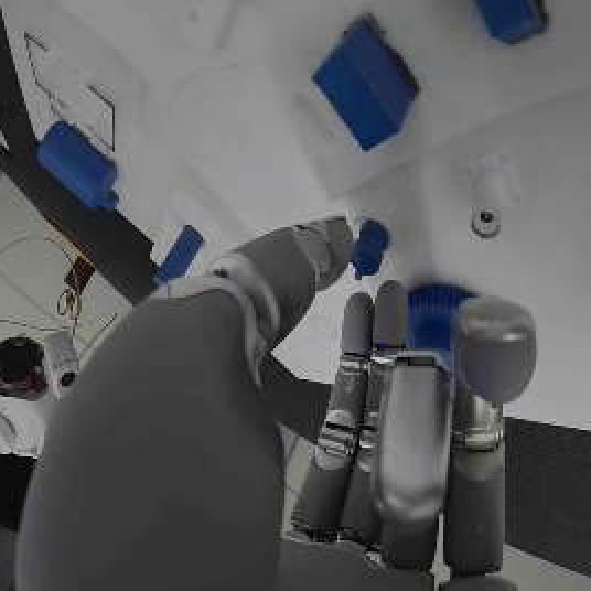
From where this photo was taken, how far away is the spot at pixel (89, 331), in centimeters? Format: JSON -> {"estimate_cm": 123.5}
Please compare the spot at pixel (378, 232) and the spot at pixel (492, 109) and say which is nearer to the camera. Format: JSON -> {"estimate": "spot at pixel (492, 109)"}
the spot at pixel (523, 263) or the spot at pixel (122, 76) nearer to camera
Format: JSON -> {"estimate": "spot at pixel (523, 263)"}
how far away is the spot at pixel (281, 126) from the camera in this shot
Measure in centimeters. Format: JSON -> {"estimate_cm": 10.9}
